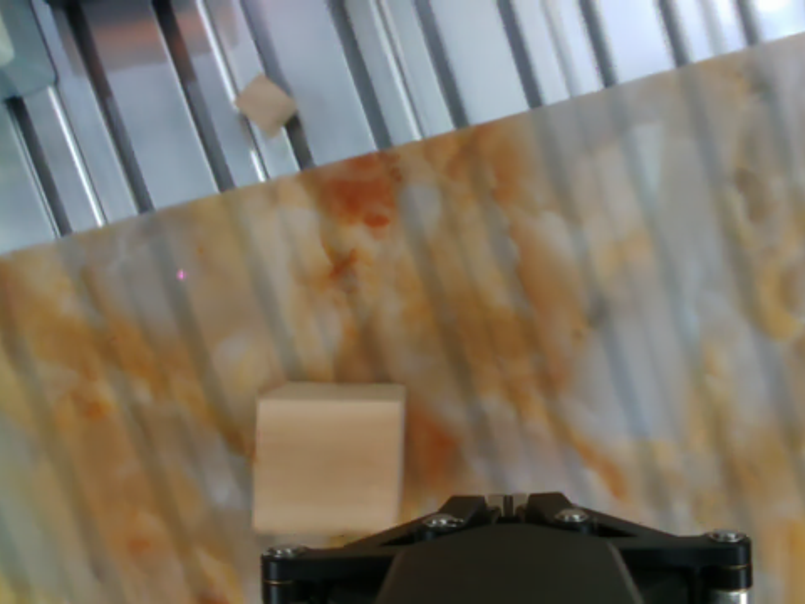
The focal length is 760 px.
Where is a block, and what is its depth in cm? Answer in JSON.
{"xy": [327, 425], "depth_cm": 33.8}
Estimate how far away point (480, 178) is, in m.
0.39
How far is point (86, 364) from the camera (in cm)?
37.3
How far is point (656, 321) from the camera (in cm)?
40.6
